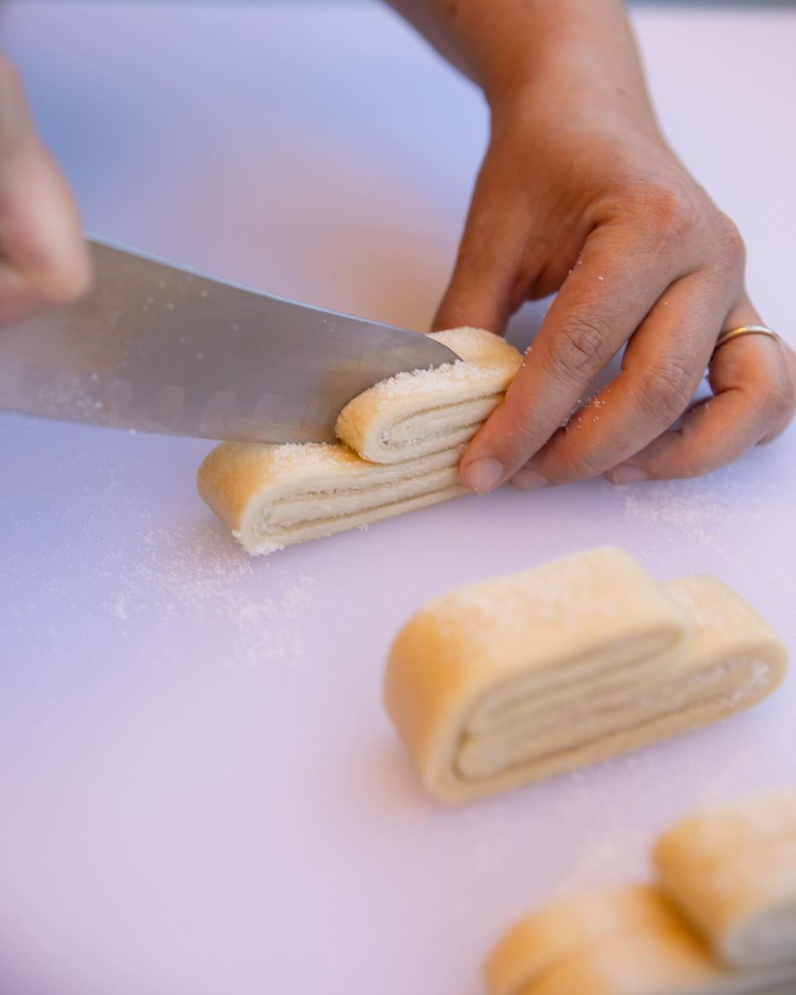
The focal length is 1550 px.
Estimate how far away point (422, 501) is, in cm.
45.0
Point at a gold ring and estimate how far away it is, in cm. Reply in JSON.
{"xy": [745, 333], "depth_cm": 46.3}
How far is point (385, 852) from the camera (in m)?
0.372
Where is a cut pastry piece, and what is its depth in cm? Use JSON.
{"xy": [570, 672], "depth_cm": 35.9}
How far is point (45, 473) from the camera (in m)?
0.459
